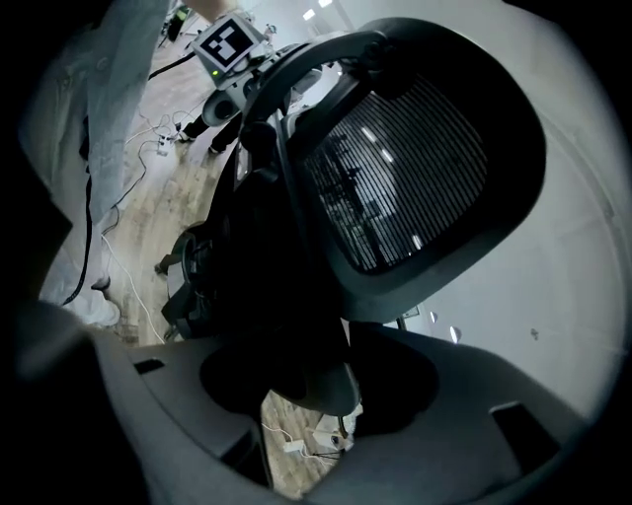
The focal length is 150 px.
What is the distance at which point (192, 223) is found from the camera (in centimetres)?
90.8

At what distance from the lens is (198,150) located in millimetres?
1073

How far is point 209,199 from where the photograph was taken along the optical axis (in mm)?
1091

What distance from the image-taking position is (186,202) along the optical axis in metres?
0.901

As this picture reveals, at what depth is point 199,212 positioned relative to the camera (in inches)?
38.86
